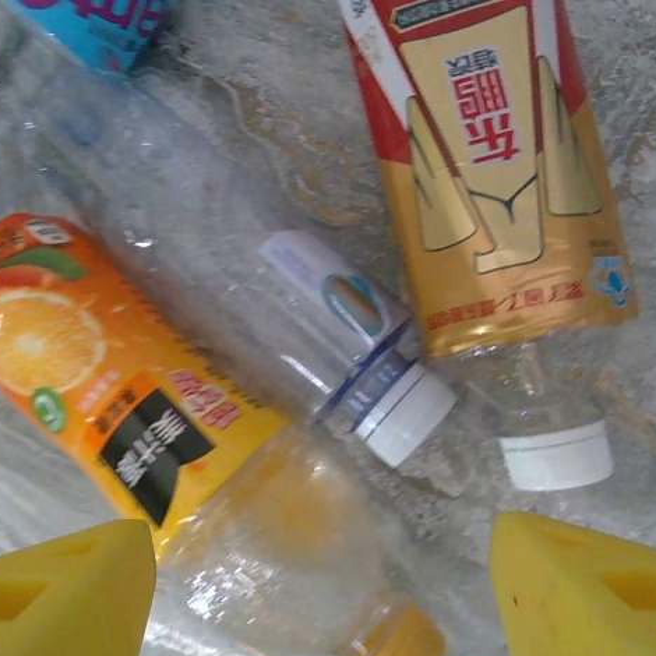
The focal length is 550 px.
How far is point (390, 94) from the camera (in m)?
0.159
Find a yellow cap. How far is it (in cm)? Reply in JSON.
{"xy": [412, 645], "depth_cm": 15.7}
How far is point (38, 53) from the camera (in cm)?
19.6
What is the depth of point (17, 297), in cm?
17.4
